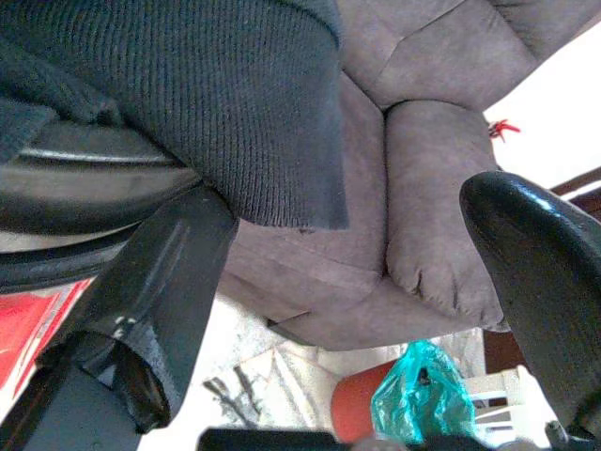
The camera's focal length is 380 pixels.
In this image, the depth of the point at x=504, y=283 is roughly 8.8 centimeters.
Measured point to point, the point at x=420, y=166 and the point at x=52, y=412 are 77.0 centimeters apart.
The real-world distance between the point at x=71, y=126 and the point at x=238, y=306 is approximately 88.3 centimeters.
The point at x=473, y=155 and the point at x=504, y=283 are 81.6 centimeters apart.
Of the point at x=238, y=306 and the point at x=420, y=166, the one sitting further away is the point at x=238, y=306.
Between the point at x=473, y=155 and the point at x=52, y=412, the one lying at greater depth is the point at x=473, y=155.
